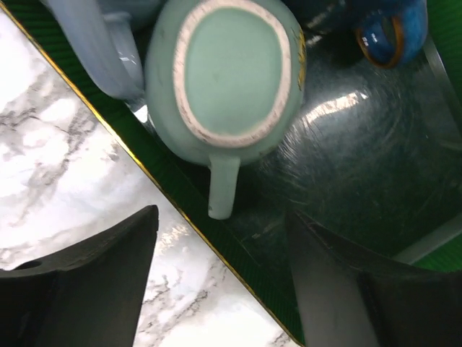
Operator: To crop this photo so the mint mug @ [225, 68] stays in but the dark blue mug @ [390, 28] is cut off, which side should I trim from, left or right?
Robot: right
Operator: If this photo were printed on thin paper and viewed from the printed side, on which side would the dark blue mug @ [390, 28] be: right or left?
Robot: right
